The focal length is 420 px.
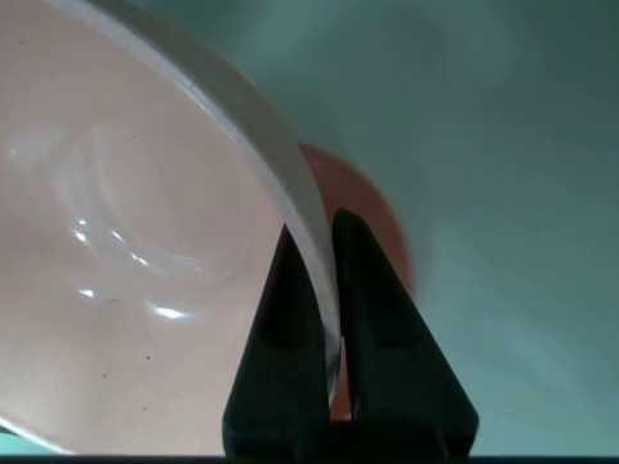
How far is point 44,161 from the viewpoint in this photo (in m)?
0.152

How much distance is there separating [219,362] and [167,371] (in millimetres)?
24

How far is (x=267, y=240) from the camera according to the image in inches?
5.51

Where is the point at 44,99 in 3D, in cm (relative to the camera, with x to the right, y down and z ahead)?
(-8.9, -4.4, 13.7)

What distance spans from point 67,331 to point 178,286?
0.052 meters

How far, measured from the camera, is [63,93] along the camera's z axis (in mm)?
135

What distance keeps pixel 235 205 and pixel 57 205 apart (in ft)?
0.250

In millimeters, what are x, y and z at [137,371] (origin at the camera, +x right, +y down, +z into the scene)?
(-69, 56, 165)

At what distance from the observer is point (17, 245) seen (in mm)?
165

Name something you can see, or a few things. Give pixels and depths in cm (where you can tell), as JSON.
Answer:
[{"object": "red bowl", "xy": [373, 219]}, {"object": "pink bowl", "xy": [78, 192], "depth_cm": 15.9}]

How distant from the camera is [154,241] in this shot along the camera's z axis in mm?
163

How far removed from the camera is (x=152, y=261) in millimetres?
167

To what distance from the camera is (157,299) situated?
170 mm

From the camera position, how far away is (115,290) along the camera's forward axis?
0.567 feet

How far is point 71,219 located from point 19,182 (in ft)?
0.074
